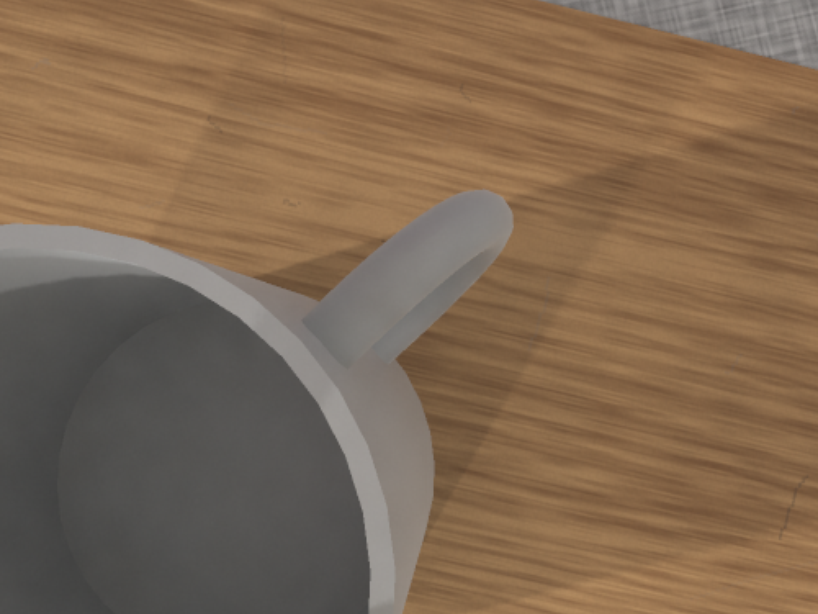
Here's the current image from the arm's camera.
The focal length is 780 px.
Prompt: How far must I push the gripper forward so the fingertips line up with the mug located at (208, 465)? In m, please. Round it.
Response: 0.08 m.

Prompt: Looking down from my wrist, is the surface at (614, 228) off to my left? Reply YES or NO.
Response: NO.

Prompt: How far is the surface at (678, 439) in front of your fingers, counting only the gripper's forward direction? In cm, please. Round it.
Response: 9 cm.

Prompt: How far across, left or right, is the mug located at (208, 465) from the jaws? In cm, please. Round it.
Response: Left: 6 cm.

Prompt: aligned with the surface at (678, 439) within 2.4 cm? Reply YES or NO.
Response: NO.

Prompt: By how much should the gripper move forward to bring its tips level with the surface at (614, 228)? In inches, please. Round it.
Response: 4 in.

